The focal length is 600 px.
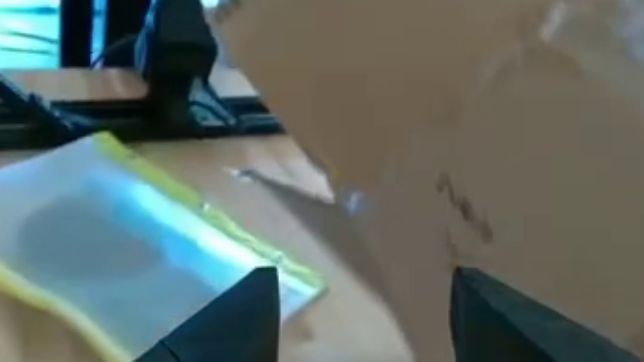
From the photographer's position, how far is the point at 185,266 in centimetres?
55.1

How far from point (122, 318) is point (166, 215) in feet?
0.494

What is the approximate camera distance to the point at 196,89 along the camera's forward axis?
796 mm

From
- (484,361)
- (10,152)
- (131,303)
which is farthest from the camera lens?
(10,152)

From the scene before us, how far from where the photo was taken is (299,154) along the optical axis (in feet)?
2.686

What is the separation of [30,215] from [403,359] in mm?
381

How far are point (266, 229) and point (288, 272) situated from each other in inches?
2.71

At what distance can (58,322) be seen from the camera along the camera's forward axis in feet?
1.666

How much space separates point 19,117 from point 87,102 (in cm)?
8.9

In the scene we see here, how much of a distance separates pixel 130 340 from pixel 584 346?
445 millimetres

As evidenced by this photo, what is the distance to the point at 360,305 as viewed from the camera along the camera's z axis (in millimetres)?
617

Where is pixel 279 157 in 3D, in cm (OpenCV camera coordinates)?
(-5.7, -3.0, 79.9)

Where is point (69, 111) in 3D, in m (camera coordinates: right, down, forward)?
(-0.314, -0.086, 0.734)

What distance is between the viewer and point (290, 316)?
582 mm

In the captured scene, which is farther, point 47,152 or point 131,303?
point 47,152

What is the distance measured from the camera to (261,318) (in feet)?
0.268

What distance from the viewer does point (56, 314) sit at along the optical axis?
1.549ft

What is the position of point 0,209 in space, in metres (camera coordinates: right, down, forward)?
(-0.300, 0.027, 0.548)

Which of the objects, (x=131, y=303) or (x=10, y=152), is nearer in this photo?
(x=131, y=303)

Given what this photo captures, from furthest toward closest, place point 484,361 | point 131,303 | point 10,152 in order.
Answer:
point 10,152 > point 131,303 > point 484,361

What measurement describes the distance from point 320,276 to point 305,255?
34 mm

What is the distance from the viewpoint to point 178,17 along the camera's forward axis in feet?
2.254
